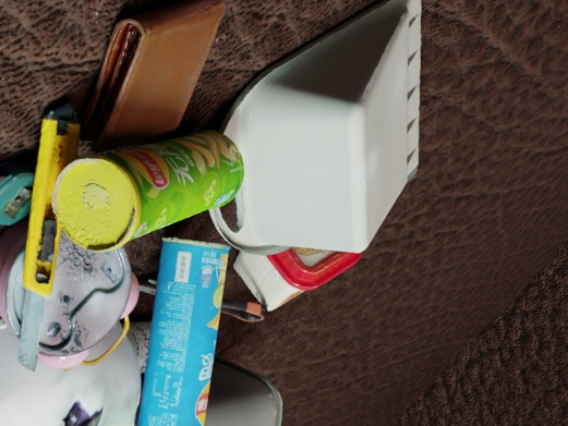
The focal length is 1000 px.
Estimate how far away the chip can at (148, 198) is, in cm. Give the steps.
Edges: (54, 213), (243, 168)
Physical size parallel to the image plane ≈ 15.9 cm
Size in pixels = √((243 − 54)² + (213 − 168)²) = 194 px
Depth = focal length × physical size / size in pixels = 1000 × 15.9 / 194 = 82.0 cm
